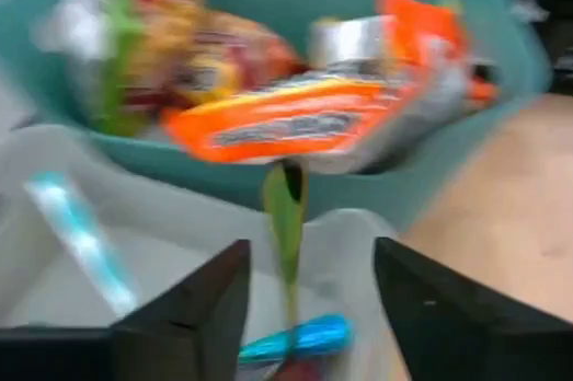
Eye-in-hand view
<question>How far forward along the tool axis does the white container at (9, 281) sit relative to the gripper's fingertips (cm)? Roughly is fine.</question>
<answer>The white container at (9, 281) is 7 centimetres ahead.</answer>
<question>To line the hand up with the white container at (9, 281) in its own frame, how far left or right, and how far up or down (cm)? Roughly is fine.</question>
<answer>Go 16 centimetres to the left and 6 centimetres down.</answer>
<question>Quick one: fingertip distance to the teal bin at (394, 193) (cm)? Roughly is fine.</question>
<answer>That's about 8 centimetres.</answer>
